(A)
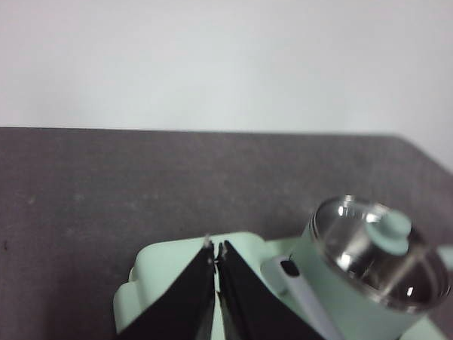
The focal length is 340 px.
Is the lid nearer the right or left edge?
Right.
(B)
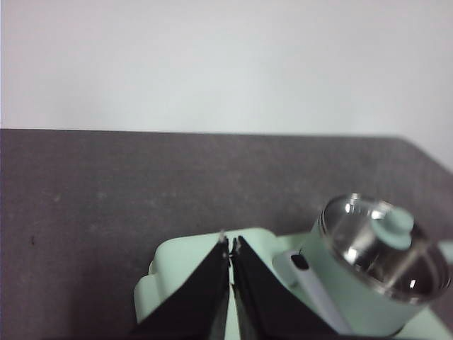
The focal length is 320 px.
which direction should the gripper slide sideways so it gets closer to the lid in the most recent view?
Right.
